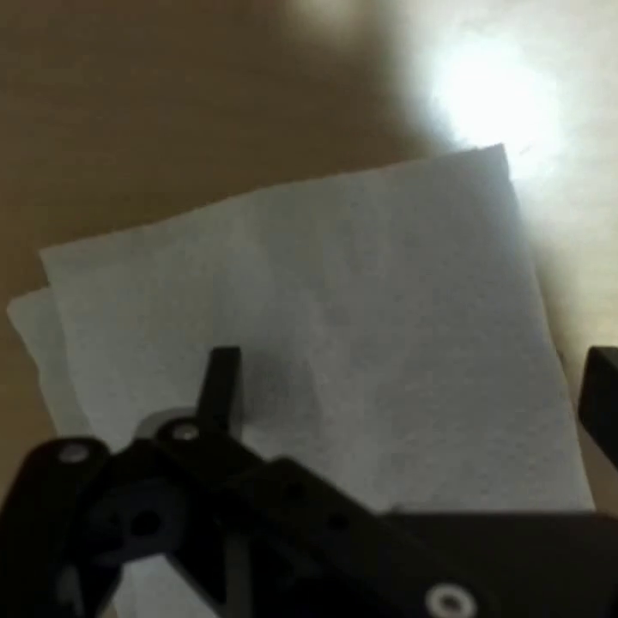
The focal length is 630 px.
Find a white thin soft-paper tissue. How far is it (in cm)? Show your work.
Location: (354, 273)
Opposite edges: (88, 418), (546, 323)
Size in pixels = sqrt((546 - 88)^2 + (418 - 323)^2) = 468 px
Actual size ≈ 13.1 cm
Depth = focal length * actual size / size in pixels = 630 * 13.1 / 468 = 17.6 cm
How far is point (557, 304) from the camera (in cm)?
17.7
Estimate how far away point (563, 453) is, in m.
0.179
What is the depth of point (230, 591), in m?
0.100
